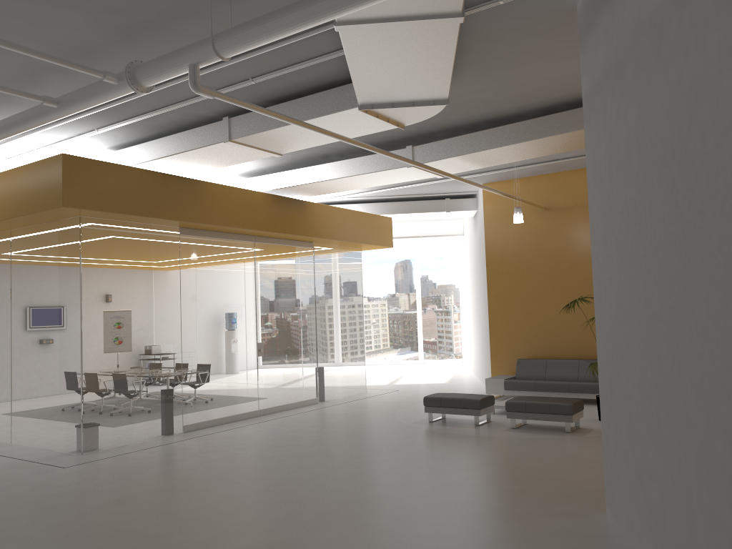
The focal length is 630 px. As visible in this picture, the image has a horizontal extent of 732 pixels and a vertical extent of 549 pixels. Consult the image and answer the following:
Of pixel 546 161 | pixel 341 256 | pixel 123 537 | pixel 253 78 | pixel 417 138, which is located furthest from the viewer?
pixel 341 256

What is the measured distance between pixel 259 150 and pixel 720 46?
6.50m

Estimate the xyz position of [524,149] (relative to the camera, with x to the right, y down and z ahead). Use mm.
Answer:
(2266, -1796, 9073)

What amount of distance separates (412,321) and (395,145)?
1205 cm

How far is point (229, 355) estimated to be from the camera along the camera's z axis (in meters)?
11.0

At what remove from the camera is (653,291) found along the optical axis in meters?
4.19

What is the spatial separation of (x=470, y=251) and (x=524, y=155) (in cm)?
798

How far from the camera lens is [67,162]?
8.19 metres

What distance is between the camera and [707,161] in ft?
11.0

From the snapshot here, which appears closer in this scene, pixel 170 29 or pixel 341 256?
pixel 170 29

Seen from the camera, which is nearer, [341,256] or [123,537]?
[123,537]

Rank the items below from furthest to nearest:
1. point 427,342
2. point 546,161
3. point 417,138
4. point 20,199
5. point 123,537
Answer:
1. point 427,342
2. point 546,161
3. point 417,138
4. point 20,199
5. point 123,537

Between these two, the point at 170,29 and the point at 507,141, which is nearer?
the point at 170,29

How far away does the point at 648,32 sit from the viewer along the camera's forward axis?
408 centimetres

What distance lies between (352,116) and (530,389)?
6.81m

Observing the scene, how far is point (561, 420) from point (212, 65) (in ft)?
21.5

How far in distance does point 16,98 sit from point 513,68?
19.2ft

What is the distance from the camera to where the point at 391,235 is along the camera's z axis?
14.7 m

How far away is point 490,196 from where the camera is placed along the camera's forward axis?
13.6 meters

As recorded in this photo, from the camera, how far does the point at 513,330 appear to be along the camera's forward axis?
1327 centimetres

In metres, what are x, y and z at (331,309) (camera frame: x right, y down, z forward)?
(-0.73, 0.73, 13.42)

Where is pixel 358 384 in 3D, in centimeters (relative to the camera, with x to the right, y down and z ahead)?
(-17, 245, 1405)

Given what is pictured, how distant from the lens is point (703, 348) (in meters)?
3.49
